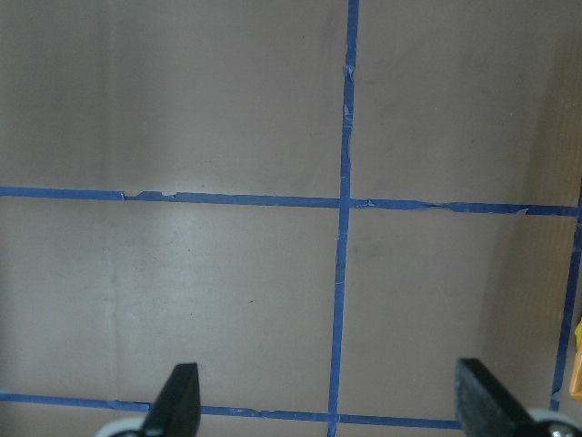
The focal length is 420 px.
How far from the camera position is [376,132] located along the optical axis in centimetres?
41.7

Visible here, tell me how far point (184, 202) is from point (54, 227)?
0.476ft

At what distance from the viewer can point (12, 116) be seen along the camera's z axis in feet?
1.423

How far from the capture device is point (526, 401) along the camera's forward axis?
1.476 ft

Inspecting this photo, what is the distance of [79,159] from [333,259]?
28.3cm

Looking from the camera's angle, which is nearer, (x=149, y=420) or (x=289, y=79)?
(x=149, y=420)

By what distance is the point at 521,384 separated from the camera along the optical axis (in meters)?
0.447

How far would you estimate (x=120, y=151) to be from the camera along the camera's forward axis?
1.421 feet

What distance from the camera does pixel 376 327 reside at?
17.57 inches

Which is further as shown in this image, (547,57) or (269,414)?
(269,414)

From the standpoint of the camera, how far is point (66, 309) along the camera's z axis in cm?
46.2

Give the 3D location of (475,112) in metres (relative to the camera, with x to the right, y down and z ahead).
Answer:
(0.174, -0.101, 0.409)

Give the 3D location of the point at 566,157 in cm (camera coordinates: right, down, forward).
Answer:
(26.5, -5.7, 41.1)

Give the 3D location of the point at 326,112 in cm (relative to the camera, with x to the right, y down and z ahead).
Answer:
(3.0, -10.2, 41.6)

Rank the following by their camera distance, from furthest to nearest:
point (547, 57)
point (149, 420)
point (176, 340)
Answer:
point (176, 340) → point (547, 57) → point (149, 420)

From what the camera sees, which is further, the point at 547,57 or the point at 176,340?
the point at 176,340

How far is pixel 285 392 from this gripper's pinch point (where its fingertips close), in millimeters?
332

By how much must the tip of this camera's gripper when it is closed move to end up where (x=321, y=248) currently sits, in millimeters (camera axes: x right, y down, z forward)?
(15, -25, 277)

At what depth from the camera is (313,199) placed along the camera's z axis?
1.411 ft

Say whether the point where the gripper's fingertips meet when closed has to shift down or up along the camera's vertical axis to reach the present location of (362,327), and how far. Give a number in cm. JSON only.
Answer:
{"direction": "down", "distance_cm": 5.9}

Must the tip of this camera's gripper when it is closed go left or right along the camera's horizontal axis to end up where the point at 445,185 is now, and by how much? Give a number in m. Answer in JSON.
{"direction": "right", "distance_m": 0.138}

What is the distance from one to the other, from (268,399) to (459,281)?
24.2 centimetres

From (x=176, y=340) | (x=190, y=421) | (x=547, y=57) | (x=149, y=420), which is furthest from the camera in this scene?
(x=176, y=340)

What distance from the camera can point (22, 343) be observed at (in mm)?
471

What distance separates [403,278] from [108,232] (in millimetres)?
314

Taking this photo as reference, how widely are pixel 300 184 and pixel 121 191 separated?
188mm

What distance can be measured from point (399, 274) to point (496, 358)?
138mm
